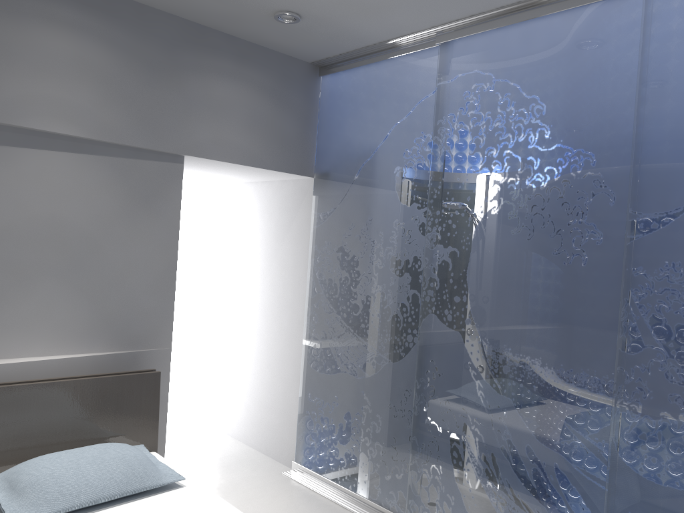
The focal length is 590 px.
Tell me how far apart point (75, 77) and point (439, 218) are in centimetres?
196

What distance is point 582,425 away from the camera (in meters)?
2.53

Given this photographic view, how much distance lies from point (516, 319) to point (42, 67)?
2533mm

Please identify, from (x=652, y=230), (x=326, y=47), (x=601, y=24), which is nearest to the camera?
(x=652, y=230)

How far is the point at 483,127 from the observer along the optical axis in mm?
2965

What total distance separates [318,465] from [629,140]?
2654mm

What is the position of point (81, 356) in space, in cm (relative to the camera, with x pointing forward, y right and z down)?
(300, -132, 51)

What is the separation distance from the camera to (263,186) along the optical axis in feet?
14.6

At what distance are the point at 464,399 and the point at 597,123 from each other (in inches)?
56.8

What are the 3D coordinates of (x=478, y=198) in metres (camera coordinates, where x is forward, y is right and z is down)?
(2.97, 0.69, -0.29)

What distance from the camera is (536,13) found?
2773mm

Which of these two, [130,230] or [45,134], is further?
[130,230]

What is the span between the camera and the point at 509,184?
2.85m

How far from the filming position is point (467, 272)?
300 centimetres

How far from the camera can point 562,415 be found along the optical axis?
2.60 m

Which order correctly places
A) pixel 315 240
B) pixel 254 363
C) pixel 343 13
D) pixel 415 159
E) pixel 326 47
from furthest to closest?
1. pixel 254 363
2. pixel 315 240
3. pixel 326 47
4. pixel 415 159
5. pixel 343 13

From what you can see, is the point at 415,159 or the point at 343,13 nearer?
the point at 343,13

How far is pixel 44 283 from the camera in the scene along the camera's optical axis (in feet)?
9.57

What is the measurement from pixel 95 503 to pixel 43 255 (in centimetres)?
123

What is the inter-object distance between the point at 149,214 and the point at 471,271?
176 cm

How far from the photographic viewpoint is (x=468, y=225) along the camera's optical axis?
119 inches

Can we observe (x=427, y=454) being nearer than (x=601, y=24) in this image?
No

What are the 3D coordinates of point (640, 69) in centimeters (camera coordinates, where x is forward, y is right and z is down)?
(239, 120, -75)
